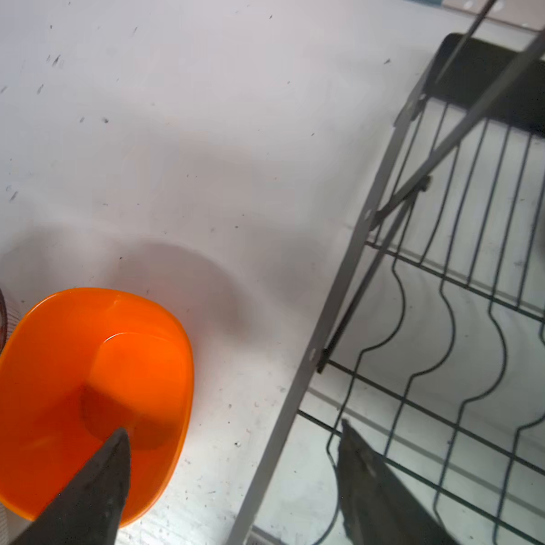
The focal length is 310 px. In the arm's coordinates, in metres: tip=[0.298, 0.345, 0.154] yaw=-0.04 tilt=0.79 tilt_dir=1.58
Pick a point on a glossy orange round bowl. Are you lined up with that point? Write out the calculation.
Glossy orange round bowl: at (96, 369)
Where the gripper would land if it went straight down: (240, 404)
Offset right in the image ≈ -0.113 m
Offset up in the image ≈ 0.023 m
Image right, in the arm's axes = (cos(yaw), sin(yaw)) = (cos(-0.04), sin(-0.04)) = (0.999, -0.040)
Image up, in the arm's axes = (-sin(yaw), cos(yaw)) = (0.040, 0.999)
Move = offset right × image right + offset up × image up = -0.113 × (0.999, -0.040) + 0.023 × (0.040, 0.999) = (-0.112, 0.027) m
New position = tip + move = (0.298, 0.345) + (-0.112, 0.027) = (0.186, 0.372) m
Length of the move = √((-0.112)² + 0.027²) = 0.115 m
Lined up (within 0.02 m)? 0.115 ≥ 0.02, so no
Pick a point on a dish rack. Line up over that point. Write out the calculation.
Dish rack: at (505, 394)
Where the gripper would land if it went straight down: (240, 404)
Offset right in the image ≈ 0.189 m
Offset up in the image ≈ 0.007 m
Image right, in the arm's axes = (cos(yaw), sin(yaw)) = (cos(-0.04), sin(-0.04)) = (0.999, -0.040)
Image up, in the arm's axes = (-sin(yaw), cos(yaw)) = (0.040, 0.999)
Move = offset right × image right + offset up × image up = 0.189 × (0.999, -0.040) + 0.007 × (0.040, 0.999) = (0.189, -0.001) m
New position = tip + move = (0.298, 0.345) + (0.189, -0.001) = (0.487, 0.344) m
Length of the move = √(0.189² + (-0.001)²) = 0.189 m
Lined up already (within 0.02 m)? 0.189 ≥ 0.02, so no
